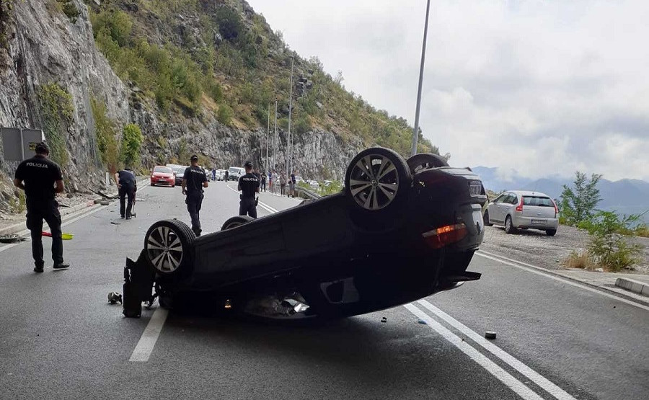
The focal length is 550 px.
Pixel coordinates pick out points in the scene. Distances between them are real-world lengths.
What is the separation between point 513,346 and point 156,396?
3.40 metres

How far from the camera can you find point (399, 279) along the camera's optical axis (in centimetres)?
492

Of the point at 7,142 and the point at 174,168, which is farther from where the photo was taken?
the point at 174,168

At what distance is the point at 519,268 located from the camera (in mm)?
10906

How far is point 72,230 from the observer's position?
1372 cm

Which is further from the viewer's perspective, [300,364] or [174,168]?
[174,168]

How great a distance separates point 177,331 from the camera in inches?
211

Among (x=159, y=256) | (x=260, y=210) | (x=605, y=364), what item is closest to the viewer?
(x=605, y=364)

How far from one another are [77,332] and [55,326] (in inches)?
14.2

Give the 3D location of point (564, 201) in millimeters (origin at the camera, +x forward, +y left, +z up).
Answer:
(26812, -11780, -71)

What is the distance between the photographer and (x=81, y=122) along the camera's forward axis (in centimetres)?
3039

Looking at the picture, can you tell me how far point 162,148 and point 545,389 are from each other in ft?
230

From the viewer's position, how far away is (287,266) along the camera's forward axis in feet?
17.0

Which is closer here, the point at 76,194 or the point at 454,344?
the point at 454,344

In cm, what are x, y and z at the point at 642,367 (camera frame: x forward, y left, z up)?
(493, -286, -151)

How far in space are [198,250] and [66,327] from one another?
1460 mm

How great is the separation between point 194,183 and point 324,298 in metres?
8.15

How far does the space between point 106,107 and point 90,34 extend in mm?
5831

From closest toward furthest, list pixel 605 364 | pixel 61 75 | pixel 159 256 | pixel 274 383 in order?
pixel 274 383, pixel 605 364, pixel 159 256, pixel 61 75

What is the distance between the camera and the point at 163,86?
79.0m

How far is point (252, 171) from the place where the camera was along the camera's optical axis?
1329cm

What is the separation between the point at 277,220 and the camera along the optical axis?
5199mm

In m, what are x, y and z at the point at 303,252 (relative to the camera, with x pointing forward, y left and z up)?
(5.10, 0.20, -0.49)
